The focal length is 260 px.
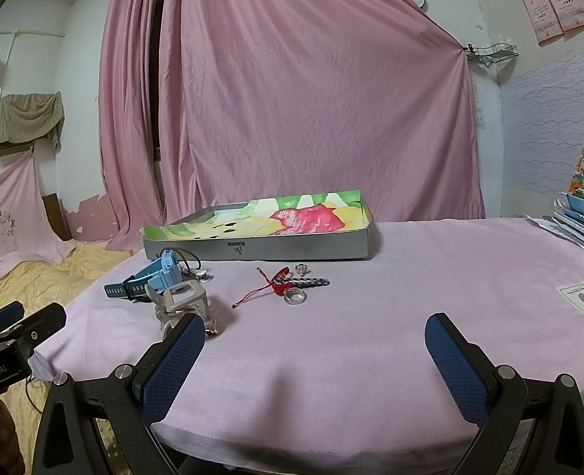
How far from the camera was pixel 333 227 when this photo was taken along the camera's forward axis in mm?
438

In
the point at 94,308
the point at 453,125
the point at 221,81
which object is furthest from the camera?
the point at 221,81

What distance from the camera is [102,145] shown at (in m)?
1.417

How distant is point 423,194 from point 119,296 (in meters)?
1.149

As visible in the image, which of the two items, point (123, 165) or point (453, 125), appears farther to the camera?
point (123, 165)

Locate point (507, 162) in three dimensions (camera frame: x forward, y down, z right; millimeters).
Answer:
(996, -408, 1134)

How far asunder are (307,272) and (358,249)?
6.6 cm

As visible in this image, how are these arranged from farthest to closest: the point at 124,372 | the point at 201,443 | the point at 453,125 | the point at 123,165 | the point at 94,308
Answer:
the point at 123,165 → the point at 453,125 → the point at 94,308 → the point at 201,443 → the point at 124,372

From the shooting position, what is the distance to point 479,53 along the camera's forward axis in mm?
799

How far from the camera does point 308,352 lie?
17.4 cm

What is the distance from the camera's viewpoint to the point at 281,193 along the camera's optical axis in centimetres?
115.2

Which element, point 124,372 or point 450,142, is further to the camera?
point 450,142

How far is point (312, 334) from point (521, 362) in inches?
6.46

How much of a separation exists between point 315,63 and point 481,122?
88.9cm

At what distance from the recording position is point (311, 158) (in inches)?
44.05

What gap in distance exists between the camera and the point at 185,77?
1.046 m

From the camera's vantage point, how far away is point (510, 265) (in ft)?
0.761

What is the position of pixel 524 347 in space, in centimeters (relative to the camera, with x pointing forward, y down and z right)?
(12.2, 8.2, 17.0)

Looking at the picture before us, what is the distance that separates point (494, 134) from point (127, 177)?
2245 mm

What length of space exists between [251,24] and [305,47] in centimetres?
33.6

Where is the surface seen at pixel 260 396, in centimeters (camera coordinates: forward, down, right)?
(13.9, 9.8, -2.1)

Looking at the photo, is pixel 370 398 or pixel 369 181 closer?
pixel 370 398

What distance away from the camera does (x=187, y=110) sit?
1.092m
